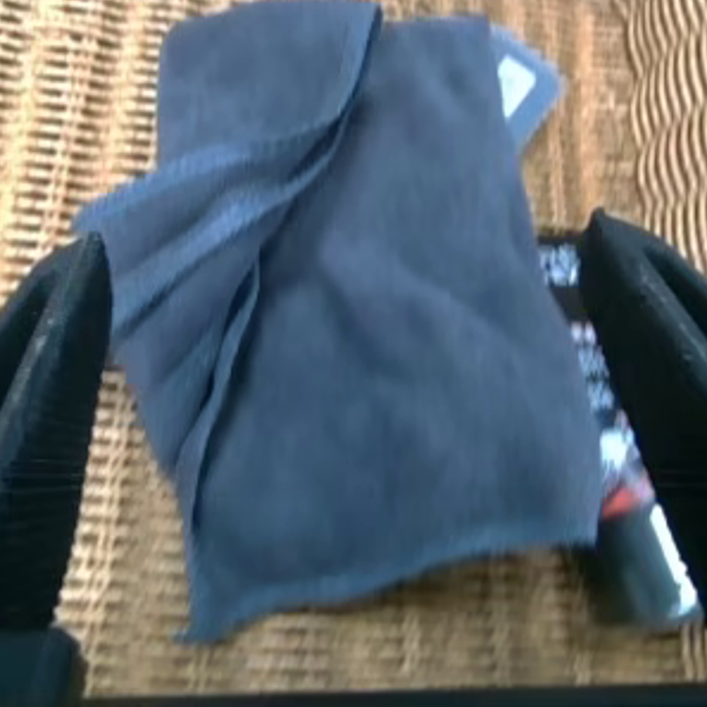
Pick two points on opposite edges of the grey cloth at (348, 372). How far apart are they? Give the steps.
Actual span ≈ 16.3 cm
Endpoints: (251, 6), (403, 576)
Span in pixels = sqrt((403 - 251)^2 + (576 - 6)^2) = 590 px
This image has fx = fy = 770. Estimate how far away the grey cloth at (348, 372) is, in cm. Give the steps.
Depth = focal length * actual span / span in pixels = 770 * 16.3 / 590 = 21.3 cm
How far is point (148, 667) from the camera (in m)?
0.203
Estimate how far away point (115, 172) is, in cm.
24.7
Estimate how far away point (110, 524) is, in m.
0.214
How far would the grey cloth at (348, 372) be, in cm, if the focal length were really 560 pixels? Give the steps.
Depth = focal length * actual span / span in pixels = 560 * 16.3 / 590 = 15.5 cm
